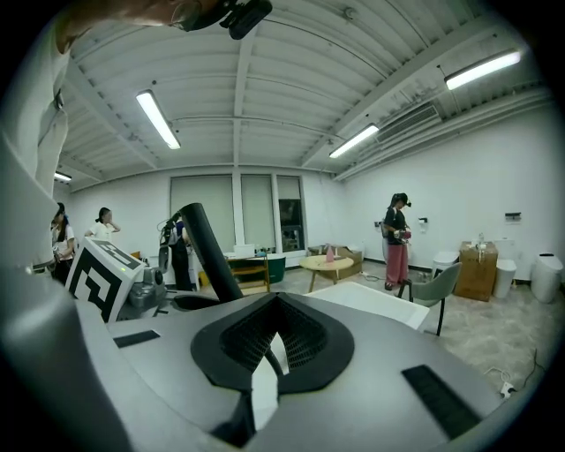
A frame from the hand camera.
1. The point at (301,113) — depth?
Estimated at 5.6 feet.
2. Which is more close to camera, the point at (377,129) or the point at (361,274)?
It looks like the point at (377,129) is nearer.
3. Say how far the point at (184,131) is from the point at (301,113).
Just about 6.3 feet.
4. Compare the depth of the point at (264,110) and the point at (346,149). Which is farther?
Looks like the point at (346,149).
5. Distance, the point at (361,274) to the point at (255,287)?
Somewhere around 6.9 feet.
6. What distance separates the point at (255,287) from the camera?
The depth is 6.9 feet.
7. Is the point at (184,131) less than 10 feet away from where the picture was taken? True or false?
true
